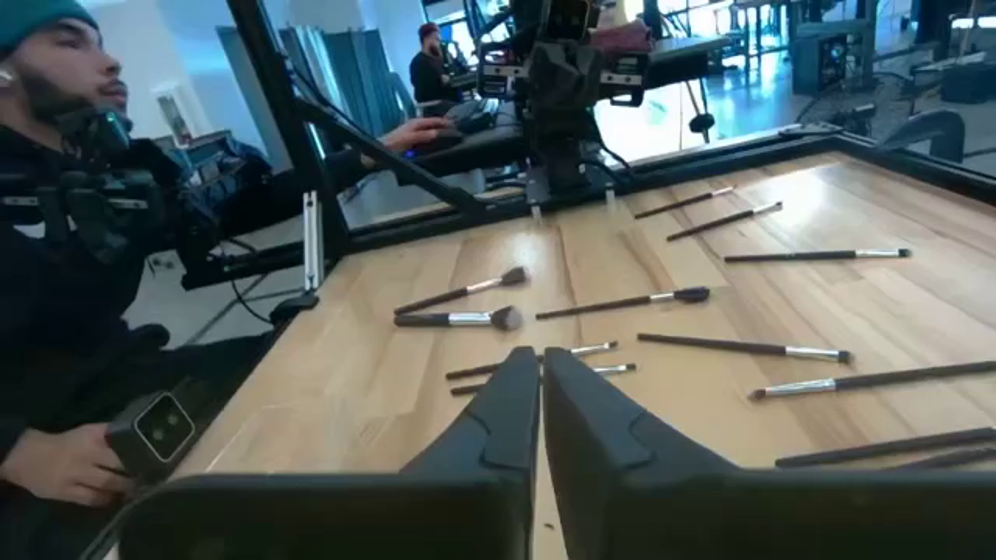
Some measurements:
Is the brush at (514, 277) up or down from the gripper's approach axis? Go down.
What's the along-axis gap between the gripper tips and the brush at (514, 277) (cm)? It's 42.4 cm.
